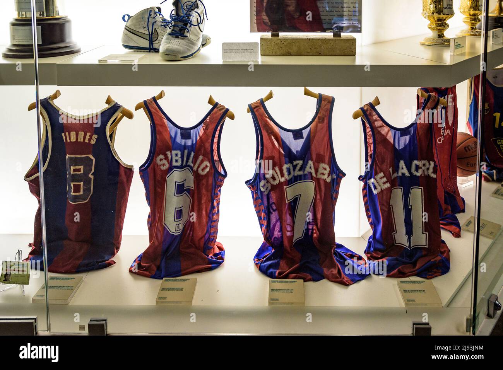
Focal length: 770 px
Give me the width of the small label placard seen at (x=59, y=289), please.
0.13 m.
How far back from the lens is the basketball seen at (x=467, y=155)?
3.81 m.
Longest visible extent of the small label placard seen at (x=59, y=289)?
0.24 m.
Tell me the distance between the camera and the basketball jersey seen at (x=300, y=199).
3.56 m.
